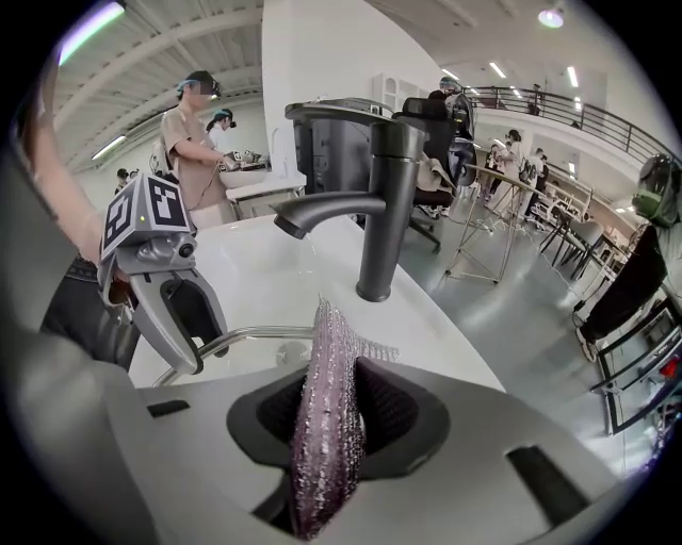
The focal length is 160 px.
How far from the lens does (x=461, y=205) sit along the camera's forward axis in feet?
7.01

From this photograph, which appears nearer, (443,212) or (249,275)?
(249,275)

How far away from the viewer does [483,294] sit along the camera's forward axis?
0.83m

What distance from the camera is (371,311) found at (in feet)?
0.61

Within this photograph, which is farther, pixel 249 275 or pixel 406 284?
pixel 249 275

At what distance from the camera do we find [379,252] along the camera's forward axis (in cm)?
15.2

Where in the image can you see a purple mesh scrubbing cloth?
[322, 427]

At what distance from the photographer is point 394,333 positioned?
0.16 meters

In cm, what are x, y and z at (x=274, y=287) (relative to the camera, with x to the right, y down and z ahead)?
(-15.9, 2.8, 35.5)

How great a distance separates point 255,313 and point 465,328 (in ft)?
2.99

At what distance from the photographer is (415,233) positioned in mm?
1336

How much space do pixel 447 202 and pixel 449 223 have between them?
2.999 ft

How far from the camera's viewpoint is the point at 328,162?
112.0 centimetres

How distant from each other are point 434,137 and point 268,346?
5.133ft

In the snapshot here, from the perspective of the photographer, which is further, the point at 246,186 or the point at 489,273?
the point at 489,273

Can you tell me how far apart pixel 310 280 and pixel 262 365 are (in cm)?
19.8

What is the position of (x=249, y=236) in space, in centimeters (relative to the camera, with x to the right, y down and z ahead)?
(-22.7, -9.6, 35.5)

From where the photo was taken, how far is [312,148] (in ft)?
4.09
